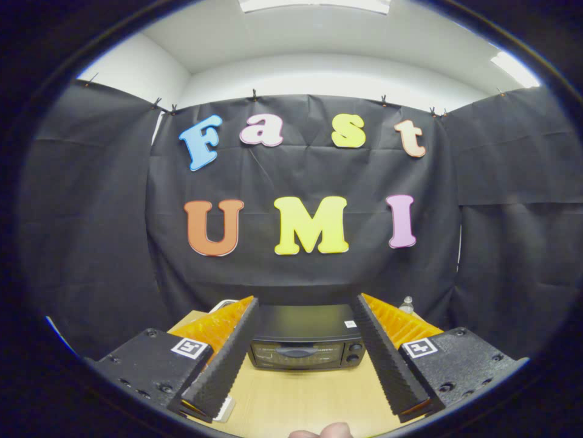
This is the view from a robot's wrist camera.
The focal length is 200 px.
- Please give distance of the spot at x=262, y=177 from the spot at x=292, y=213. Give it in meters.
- Best guess: 0.264 m.
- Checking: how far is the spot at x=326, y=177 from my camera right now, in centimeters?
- I'd say 97.5 cm.
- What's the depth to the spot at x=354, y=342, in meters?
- The spot at x=354, y=342 sits about 0.398 m away.
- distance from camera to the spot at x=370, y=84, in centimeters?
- It's roughly 103.4 cm from the lens.
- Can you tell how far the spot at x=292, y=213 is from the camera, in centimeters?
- It's roughly 94.9 cm from the lens.
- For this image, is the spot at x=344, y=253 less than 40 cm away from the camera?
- No
